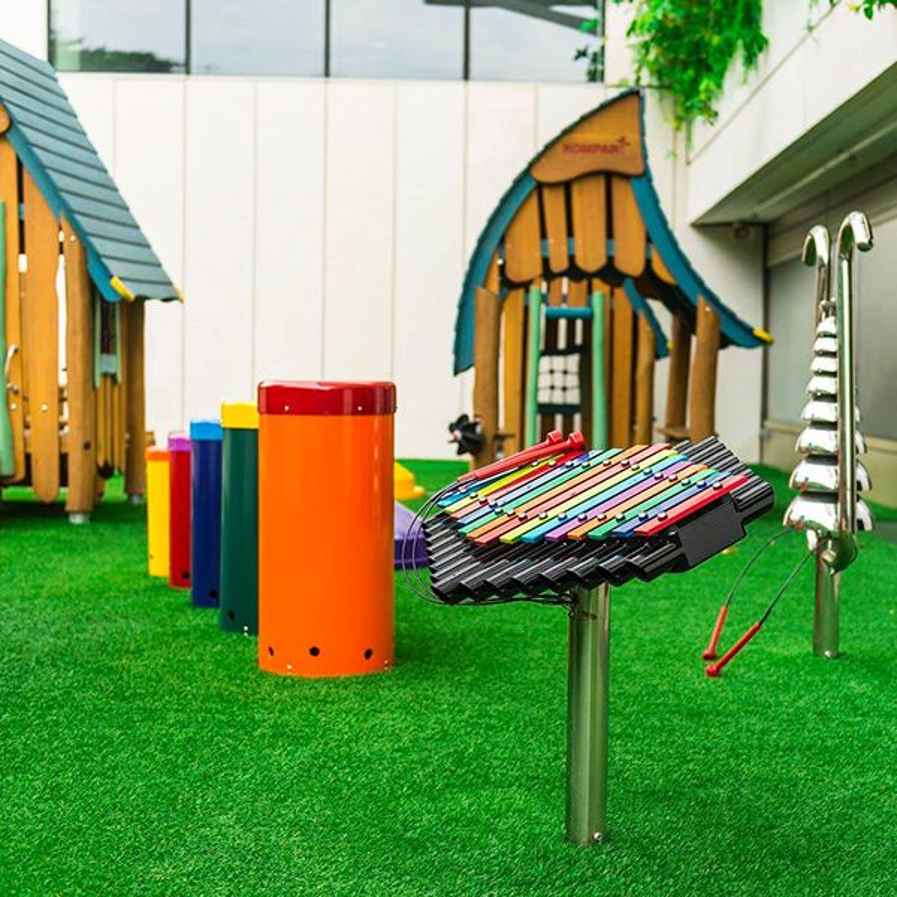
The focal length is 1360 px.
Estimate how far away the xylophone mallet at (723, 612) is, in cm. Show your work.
Endpoints: (772, 535), (702, 661)
Actual size: about 42.3 cm
Apparent size = sqrt((772 - 702)^2 + (661 - 535)^2) = 144 px
Depth = focal length * actual size / apparent size = 1360 * 42.3 / 144 = 399.5 cm
